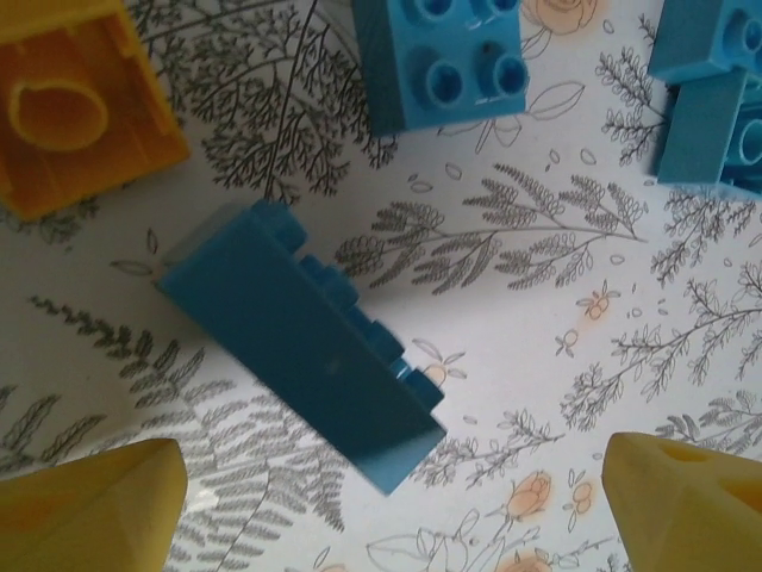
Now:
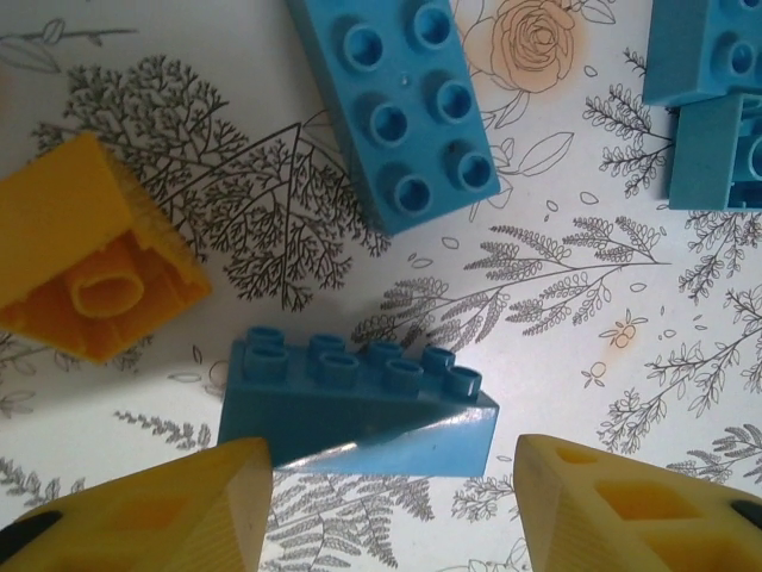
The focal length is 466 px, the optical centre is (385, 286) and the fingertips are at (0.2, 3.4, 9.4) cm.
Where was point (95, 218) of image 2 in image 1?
out of view
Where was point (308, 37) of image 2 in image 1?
out of view
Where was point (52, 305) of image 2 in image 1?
out of view
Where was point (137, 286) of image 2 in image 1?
[100, 117]
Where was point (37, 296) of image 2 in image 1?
out of view
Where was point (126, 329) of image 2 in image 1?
[69, 182]
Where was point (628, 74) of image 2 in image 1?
[639, 40]
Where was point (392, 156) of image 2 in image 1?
[426, 38]
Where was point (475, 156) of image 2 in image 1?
[512, 59]
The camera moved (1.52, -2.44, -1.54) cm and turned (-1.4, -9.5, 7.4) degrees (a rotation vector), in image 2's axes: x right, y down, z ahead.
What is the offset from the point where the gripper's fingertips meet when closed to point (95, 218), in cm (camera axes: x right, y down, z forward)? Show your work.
Same point in image 1: out of view, so can't triangulate
Estimated depth ≈ 8.4 cm
Right of the camera = (x − centre x) × depth ÷ focal length = (95 − 385) × 8.4 ÷ 466 = -5.2 cm
Down from the camera = (y − centre y) × depth ÷ focal length = (218 − 286) × 8.4 ÷ 466 = -1.2 cm
Offset = (right, down, depth) − fingertips = (-5.2, -1.2, 8.4) − (0.2, 3.4, 9.4) = (-5.4, -4.6, -1.0) cm
Would closing now pinch that exact spot? no
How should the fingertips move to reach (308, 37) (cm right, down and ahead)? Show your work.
Same point in image 1: out of view, so can't triangulate
Estimated depth ≈ 10.5 cm
Right of the camera = (x − centre x) × depth ÷ focal length = (308 − 385) × 10.5 ÷ 466 = -1.7 cm
Down from the camera = (y − centre y) × depth ÷ focal length = (37 − 286) × 10.5 ÷ 466 = -5.6 cm
Offset = (right, down, depth) − fingertips = (-1.7, -5.6, 10.5) − (0.2, 3.4, 9.4) = (-1.9, -9.0, 1.1) cm
Would closing now pinch that exact spot? no
